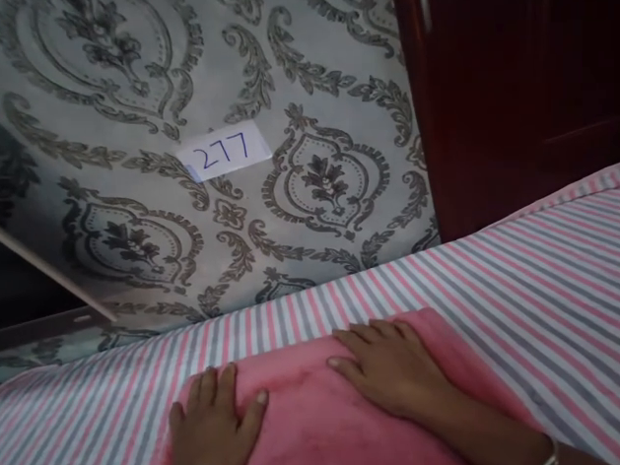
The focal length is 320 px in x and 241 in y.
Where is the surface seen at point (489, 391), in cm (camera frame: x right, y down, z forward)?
(17.0, 19.8, 28.8)

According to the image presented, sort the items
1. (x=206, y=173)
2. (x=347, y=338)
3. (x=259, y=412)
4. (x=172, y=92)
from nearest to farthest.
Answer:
(x=259, y=412) < (x=347, y=338) < (x=172, y=92) < (x=206, y=173)

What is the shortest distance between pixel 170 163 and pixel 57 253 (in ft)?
0.922

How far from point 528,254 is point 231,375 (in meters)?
0.510

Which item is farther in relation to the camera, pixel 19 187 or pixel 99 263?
pixel 99 263

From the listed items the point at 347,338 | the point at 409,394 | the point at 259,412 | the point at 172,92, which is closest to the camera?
the point at 409,394

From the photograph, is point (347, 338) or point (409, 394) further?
point (347, 338)

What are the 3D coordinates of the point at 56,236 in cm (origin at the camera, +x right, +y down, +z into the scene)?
(-40.5, 1.1, 50.4)

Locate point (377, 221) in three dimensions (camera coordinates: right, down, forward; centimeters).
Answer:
(12.8, -2.4, 60.5)

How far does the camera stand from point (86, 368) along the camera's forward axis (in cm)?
58.1

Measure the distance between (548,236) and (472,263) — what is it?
0.486 feet

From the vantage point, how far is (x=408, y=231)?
632 millimetres

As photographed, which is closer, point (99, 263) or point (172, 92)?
point (172, 92)

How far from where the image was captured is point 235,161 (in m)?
0.490

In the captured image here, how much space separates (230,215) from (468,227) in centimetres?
45.6

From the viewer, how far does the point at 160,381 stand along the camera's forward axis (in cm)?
48.3

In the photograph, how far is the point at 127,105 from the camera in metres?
0.427

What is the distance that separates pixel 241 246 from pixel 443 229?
15.69 inches

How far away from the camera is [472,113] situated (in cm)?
48.5

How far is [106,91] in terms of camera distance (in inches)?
16.36

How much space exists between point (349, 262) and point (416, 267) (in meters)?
0.135

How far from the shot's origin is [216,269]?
59.2 cm

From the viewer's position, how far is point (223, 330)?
1.824 ft
